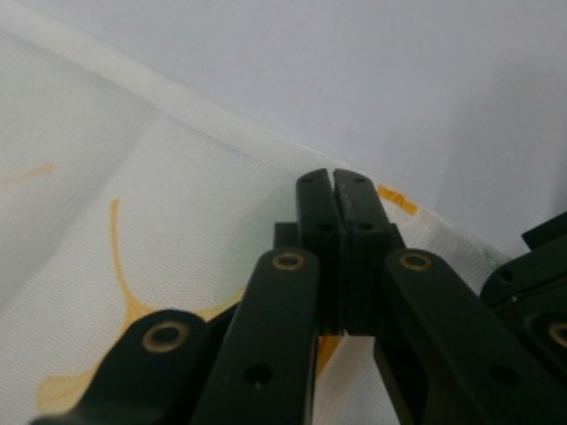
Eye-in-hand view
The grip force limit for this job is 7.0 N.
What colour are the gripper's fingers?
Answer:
The gripper's fingers are black.
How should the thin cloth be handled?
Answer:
Pinch its edge and lift gently.
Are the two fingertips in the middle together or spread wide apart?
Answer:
Close together, nearly shut.
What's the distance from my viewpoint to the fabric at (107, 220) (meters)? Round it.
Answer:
0.11
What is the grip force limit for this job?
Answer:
The grip force limit is 7.0 N.
